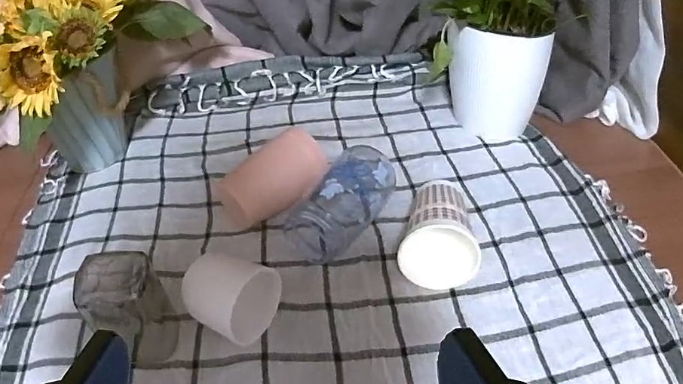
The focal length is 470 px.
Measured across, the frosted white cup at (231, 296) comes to 8 cm.
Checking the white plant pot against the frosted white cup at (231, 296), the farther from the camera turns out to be the white plant pot.
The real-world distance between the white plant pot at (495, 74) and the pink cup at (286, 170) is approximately 27 cm.
